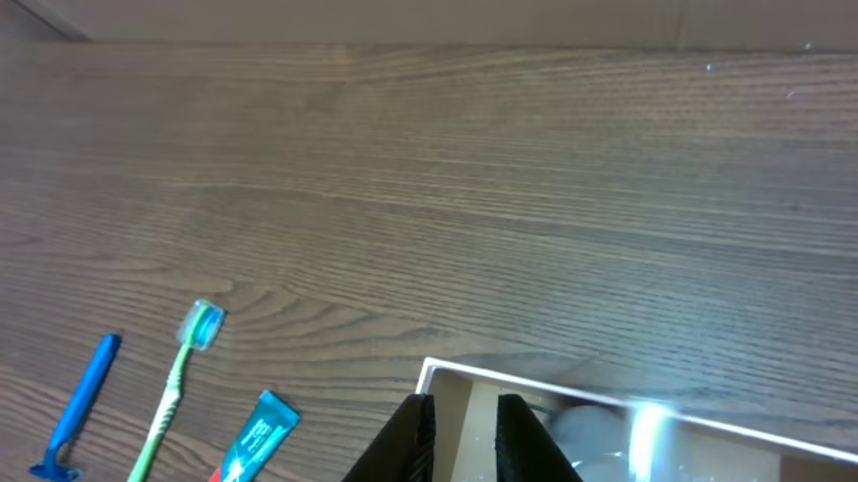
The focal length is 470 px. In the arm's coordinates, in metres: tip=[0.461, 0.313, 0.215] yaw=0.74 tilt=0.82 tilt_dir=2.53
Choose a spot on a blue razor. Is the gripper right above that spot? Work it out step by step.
Blue razor: pixel (52, 472)
Spot straight below the gripper: (537, 427)
Offset right in the picture ≈ -0.370 m
Offset up in the picture ≈ -0.037 m
Picture right, in the arm's axes = (cos(yaw), sin(yaw)) = (cos(0.74), sin(0.74)) = (0.738, 0.674)
Picture up, in the arm's axes = (-sin(yaw), cos(yaw)) = (-0.674, 0.738)
Move = offset right × picture right + offset up × picture up = -0.370 × (0.738, 0.674) + (-0.037) × (-0.674, 0.738) = (-0.248, -0.277) m
Target = tip + move = (0.461, 0.313) + (-0.248, -0.277) = (0.213, 0.036) m
Distance to move = √((-0.248)² + (-0.277)²) = 0.372 m
Lined up (within 0.02 m)? 0.372 ≥ 0.02, so no
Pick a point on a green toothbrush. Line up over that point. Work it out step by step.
Green toothbrush: pixel (196, 333)
Spot straight below the gripper: (537, 427)
Offset right in the picture ≈ -0.265 m
Offset up in the picture ≈ 0.067 m
Picture right, in the arm's axes = (cos(yaw), sin(yaw)) = (cos(0.74), sin(0.74)) = (0.738, 0.674)
Picture up, in the arm's axes = (-sin(yaw), cos(yaw)) = (-0.674, 0.738)
Move = offset right × picture right + offset up × picture up = -0.265 × (0.738, 0.674) + 0.067 × (-0.674, 0.738) = (-0.241, -0.129) m
Target = tip + move = (0.461, 0.313) + (-0.241, -0.129) = (0.220, 0.184) m
Distance to move = √((-0.241)² + (-0.129)²) = 0.273 m
Lined up to begin with (within 0.02 m)? 0.273 ≥ 0.02, so no
